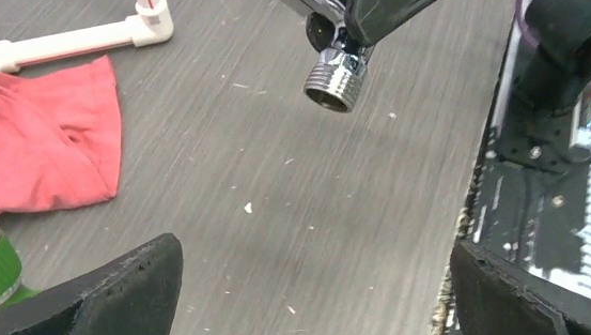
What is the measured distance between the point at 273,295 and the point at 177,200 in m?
0.13

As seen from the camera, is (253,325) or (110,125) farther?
(110,125)

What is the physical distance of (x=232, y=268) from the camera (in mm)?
410

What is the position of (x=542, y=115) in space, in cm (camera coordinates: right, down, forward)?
(26.4, -5.6, 48.0)

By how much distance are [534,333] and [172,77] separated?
50.0 centimetres

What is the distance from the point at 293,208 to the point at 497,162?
0.703 feet

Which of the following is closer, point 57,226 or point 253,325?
point 253,325

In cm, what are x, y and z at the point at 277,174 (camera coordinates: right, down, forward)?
(-1.7, 0.8, 46.1)

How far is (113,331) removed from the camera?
0.10m

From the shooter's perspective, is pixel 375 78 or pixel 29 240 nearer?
pixel 29 240

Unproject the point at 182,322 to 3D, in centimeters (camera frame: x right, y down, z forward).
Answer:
(-9.4, 13.0, 38.5)

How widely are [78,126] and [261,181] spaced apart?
0.20m

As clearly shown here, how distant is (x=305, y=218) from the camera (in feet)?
1.42

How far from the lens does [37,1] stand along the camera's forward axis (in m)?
0.61

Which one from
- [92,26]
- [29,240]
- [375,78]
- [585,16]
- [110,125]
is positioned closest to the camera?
[585,16]

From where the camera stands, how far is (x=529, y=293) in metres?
0.09

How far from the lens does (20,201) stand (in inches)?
16.34

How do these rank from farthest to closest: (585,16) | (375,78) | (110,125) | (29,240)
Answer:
1. (375,78)
2. (110,125)
3. (29,240)
4. (585,16)

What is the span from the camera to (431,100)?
0.51m

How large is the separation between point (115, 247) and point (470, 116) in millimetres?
382

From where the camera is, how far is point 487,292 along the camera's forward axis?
4.33 inches

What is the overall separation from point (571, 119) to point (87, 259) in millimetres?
503

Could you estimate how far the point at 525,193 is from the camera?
0.44 meters
